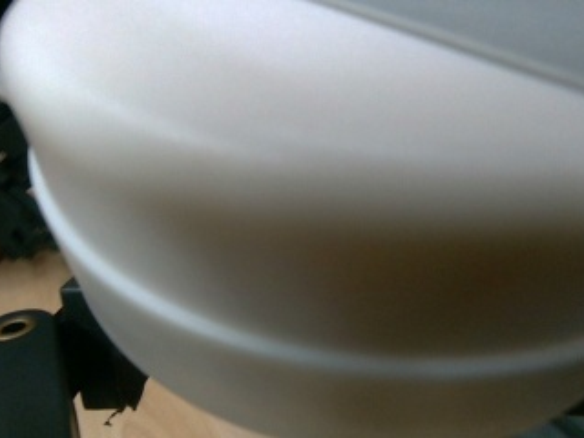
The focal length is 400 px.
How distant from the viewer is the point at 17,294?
27.6 centimetres

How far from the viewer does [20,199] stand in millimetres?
252

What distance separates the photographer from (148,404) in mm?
212

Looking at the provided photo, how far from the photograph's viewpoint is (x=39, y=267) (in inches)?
11.64

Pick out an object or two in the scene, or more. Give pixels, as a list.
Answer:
- bowls (338, 219)

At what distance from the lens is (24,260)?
30.2 cm

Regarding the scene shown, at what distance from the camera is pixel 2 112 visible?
243 mm
